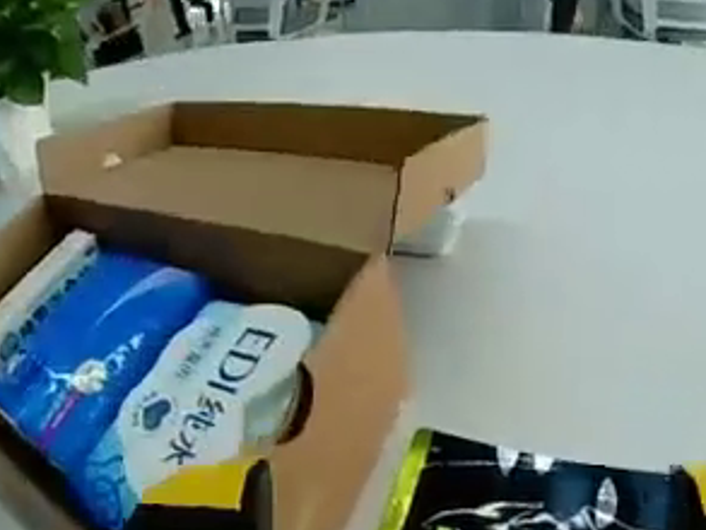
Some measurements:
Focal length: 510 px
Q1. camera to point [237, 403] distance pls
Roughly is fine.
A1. Its depth is about 20 cm.

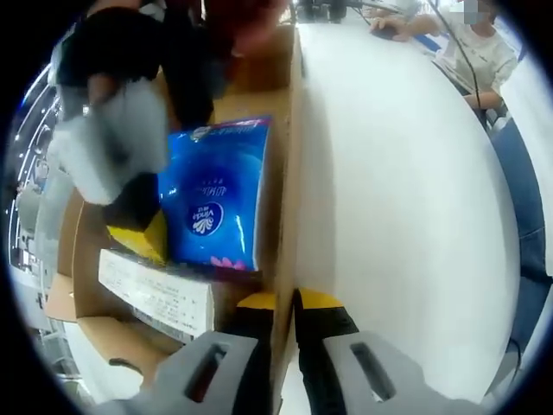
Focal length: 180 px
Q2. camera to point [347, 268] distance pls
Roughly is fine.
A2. Its depth is about 13 cm.

